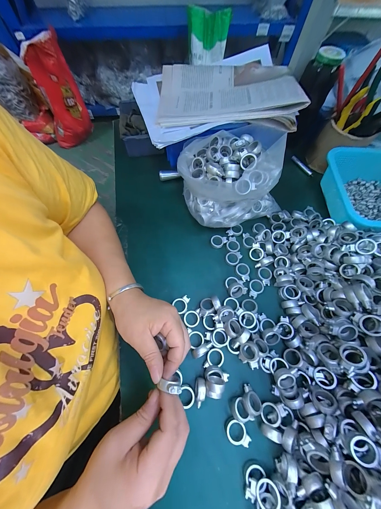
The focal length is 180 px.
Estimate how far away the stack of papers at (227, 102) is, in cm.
37.3
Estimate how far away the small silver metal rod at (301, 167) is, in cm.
43.8
